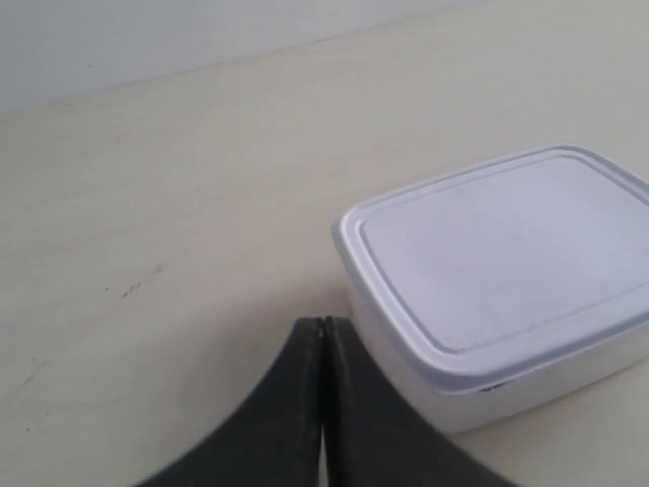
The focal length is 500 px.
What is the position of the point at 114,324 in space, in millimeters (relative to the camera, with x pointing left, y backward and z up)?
(139, -335, -69)

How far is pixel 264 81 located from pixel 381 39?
0.18 meters

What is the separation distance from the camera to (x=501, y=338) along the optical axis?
22.9 cm

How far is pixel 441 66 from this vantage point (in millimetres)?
584

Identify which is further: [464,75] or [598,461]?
[464,75]

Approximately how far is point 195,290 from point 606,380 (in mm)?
258

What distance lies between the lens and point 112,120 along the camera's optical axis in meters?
0.56

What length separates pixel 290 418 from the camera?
0.245ft

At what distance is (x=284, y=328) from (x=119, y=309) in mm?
118

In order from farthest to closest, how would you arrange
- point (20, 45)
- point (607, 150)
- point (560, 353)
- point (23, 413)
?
1. point (20, 45)
2. point (607, 150)
3. point (23, 413)
4. point (560, 353)

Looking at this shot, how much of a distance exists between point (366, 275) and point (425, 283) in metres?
0.03

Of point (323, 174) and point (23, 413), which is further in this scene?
point (323, 174)

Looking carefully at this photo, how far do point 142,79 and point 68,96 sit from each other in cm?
8.8

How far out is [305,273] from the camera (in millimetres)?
354

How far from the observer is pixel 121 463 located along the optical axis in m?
0.26

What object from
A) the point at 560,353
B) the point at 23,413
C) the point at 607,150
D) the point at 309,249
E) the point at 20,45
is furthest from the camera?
the point at 20,45

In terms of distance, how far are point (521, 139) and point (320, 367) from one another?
0.42 m

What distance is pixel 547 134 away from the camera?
456 mm

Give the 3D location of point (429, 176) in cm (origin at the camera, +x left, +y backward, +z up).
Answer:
(-9.1, -42.7, 3.9)

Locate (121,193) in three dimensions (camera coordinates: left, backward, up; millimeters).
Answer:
(180, -449, 25)

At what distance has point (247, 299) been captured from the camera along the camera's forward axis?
1.115 feet

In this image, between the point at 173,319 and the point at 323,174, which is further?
the point at 323,174

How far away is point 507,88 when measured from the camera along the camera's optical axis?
52.9cm
